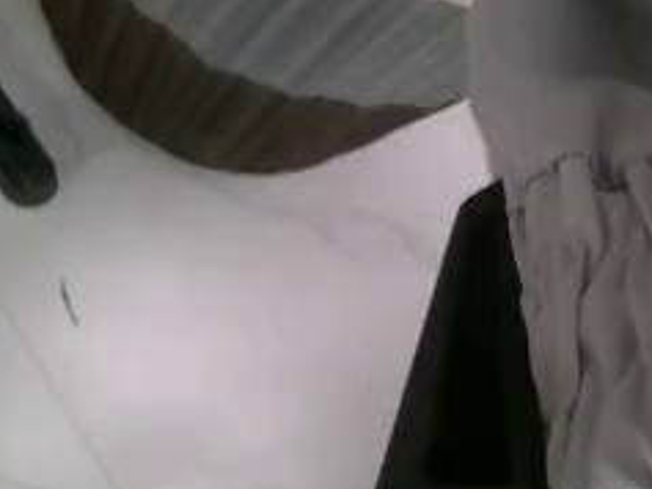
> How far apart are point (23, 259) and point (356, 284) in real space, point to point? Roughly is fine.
273 mm
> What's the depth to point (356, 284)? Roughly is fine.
802 mm
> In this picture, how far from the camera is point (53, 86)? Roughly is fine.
750 mm
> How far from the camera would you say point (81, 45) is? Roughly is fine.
704 mm
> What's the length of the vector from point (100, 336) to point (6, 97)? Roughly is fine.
195 mm
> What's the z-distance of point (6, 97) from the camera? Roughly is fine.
712 mm
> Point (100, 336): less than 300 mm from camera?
No
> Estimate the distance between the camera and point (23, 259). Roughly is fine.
708 mm
